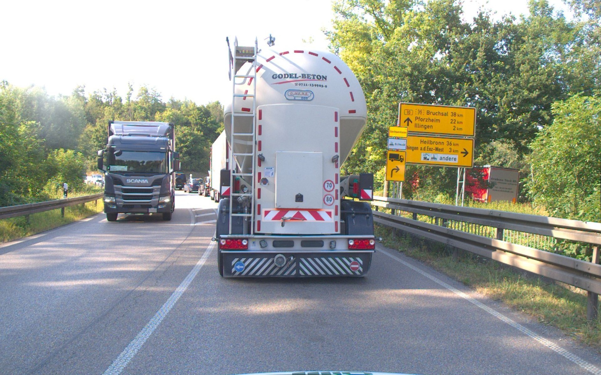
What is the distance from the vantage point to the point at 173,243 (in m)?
12.7

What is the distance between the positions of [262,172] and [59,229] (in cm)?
1112

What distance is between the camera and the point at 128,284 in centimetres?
755

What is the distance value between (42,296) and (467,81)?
2293cm

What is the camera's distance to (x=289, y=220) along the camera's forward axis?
7.77 metres

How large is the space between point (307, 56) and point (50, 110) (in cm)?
4392

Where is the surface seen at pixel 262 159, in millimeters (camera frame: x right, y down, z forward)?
(-680, -381, 7954)

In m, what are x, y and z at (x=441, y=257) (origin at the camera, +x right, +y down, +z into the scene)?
(2.80, 1.43, 10.42)

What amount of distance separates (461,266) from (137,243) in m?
7.81

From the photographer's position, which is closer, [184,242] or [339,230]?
[339,230]

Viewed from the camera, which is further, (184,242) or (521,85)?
(521,85)

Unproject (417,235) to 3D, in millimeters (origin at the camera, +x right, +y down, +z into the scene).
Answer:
(2755, 1193, 12477)

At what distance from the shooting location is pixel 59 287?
730cm

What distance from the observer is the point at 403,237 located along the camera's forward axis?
489 inches

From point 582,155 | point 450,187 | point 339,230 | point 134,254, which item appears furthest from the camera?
point 450,187

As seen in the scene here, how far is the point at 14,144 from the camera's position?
60.5 feet

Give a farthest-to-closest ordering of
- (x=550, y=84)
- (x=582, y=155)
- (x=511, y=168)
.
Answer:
(x=511, y=168) → (x=550, y=84) → (x=582, y=155)

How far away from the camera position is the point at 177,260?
32.5 ft

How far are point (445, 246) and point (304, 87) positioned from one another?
487 centimetres

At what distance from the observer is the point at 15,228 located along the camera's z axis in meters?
14.4

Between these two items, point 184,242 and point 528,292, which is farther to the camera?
point 184,242

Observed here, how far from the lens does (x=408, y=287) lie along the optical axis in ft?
25.4

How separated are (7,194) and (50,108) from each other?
33.1 metres
